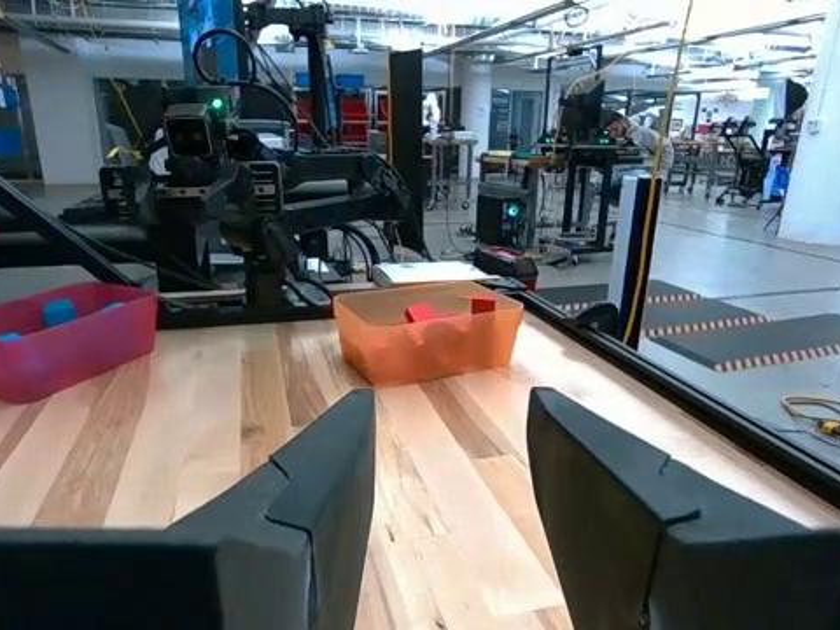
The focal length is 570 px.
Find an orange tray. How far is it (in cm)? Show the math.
Pixel: (403, 352)
Edge pixels: (341, 342), (519, 324)
Apparent size = √((519 − 341)² + (342 − 324)²) = 179 px
True size ≈ 19.5 cm
Depth = focal length × true size / apparent size = 570 × 19.5 / 179 = 62.1 cm
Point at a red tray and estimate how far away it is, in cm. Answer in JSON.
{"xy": [13, 370], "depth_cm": 51.4}
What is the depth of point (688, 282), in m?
4.016
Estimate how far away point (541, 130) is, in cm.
471.8
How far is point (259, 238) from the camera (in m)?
0.726
